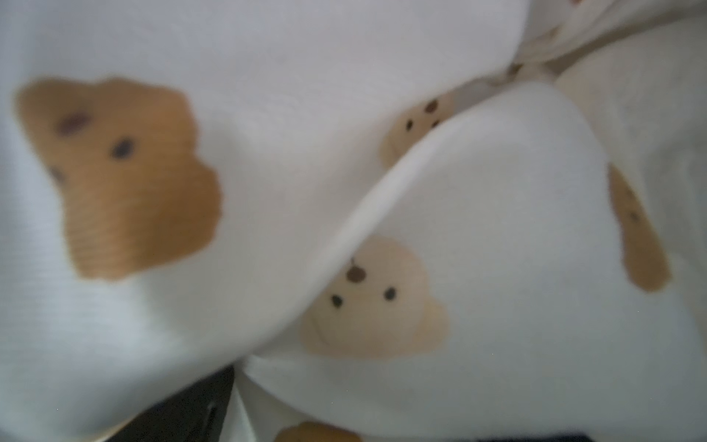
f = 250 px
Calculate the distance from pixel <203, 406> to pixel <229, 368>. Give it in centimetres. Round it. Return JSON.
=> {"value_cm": 1}
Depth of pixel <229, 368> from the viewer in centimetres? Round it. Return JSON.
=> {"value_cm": 7}
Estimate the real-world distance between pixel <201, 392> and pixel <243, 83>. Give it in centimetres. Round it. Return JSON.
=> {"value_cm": 7}
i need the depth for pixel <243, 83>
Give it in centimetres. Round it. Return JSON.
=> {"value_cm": 5}
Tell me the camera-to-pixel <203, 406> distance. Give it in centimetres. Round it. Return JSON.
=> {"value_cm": 7}
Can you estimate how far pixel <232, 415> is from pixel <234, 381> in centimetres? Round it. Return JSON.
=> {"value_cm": 1}
